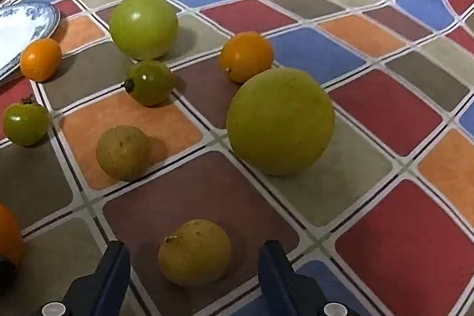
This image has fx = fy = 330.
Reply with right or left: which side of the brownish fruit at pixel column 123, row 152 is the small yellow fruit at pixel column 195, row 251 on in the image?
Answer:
Right.
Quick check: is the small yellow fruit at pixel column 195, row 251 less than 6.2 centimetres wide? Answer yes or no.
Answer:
Yes.
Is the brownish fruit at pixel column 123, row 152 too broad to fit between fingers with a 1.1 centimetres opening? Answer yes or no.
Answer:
Yes.
